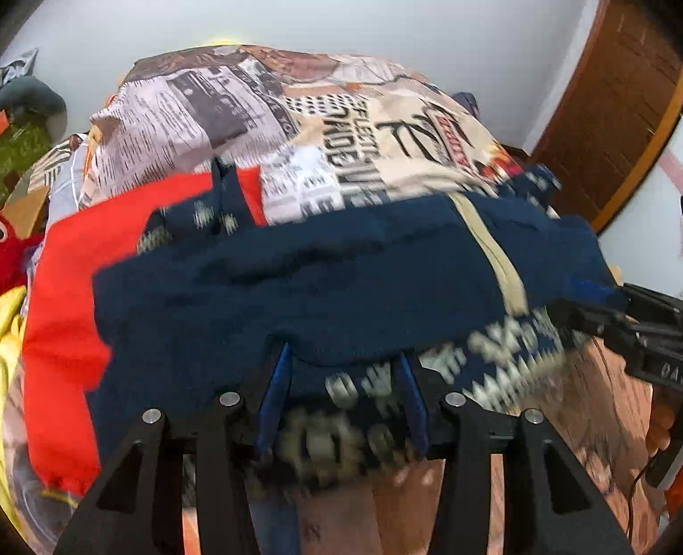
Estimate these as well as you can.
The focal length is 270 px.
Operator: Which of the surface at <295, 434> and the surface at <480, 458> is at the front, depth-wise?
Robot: The surface at <480, 458>.
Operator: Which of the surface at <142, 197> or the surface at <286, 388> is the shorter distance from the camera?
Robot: The surface at <286, 388>.
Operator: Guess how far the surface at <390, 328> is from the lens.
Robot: 4.4 in.
